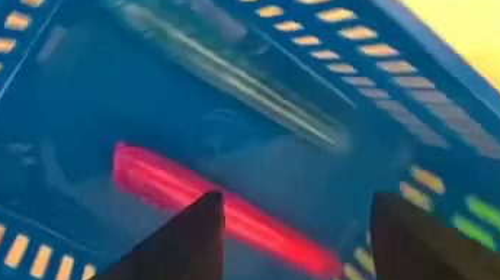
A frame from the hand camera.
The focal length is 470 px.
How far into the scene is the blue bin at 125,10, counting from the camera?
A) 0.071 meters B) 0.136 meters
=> B
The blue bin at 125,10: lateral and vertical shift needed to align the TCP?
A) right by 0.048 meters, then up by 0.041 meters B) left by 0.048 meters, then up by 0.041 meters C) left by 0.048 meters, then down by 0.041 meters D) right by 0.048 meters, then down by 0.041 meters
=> B
